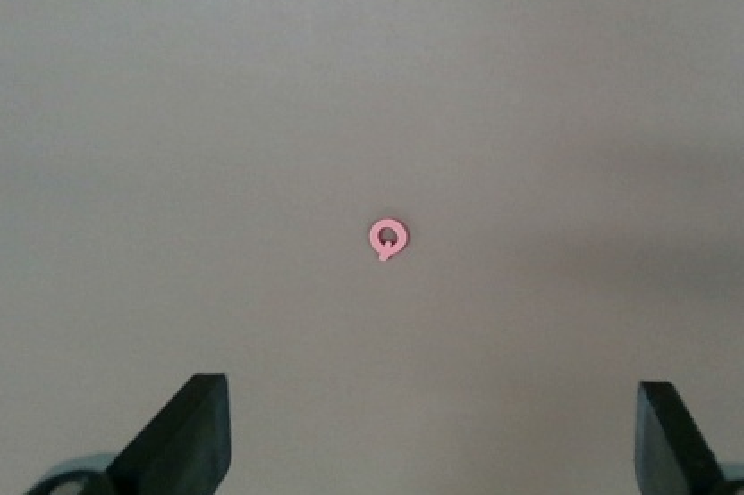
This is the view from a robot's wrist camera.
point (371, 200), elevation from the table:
0.0 inches
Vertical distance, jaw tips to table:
17.7 inches
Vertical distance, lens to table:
23.7 inches
